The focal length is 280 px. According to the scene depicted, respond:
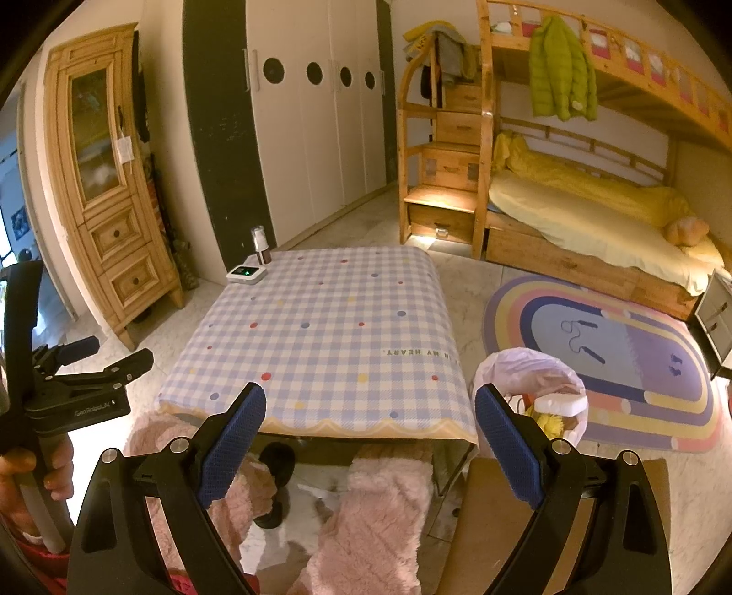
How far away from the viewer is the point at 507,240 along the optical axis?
1.301 m

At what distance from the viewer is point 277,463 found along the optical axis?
0.625 m

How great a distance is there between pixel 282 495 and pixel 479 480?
511 mm

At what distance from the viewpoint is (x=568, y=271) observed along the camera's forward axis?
119.9 centimetres

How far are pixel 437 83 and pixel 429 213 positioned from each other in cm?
113.6

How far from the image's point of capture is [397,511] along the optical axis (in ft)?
1.131

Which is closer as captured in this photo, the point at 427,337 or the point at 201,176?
the point at 427,337

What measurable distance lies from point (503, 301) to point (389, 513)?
1055 mm

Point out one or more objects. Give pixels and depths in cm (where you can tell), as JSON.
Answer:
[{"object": "white-lined trash bin", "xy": [531, 394], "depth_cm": 60.0}, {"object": "honey-coloured bunk bed", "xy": [594, 262], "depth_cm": 108.7}, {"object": "lime-green jacket", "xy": [561, 73]}, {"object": "rug", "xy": [618, 357]}]

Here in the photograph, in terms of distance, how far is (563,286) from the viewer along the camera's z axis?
1217mm

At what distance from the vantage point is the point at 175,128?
853mm

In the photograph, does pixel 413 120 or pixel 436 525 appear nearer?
pixel 436 525

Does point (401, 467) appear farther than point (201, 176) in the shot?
No

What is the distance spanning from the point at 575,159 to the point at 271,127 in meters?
2.498

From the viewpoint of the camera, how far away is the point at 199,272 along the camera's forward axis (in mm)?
1433

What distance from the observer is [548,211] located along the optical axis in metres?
1.118

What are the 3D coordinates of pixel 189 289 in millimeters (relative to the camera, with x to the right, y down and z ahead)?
(-1045, -131, 1399)

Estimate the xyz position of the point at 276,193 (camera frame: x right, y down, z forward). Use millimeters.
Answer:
(-523, -665, 1424)
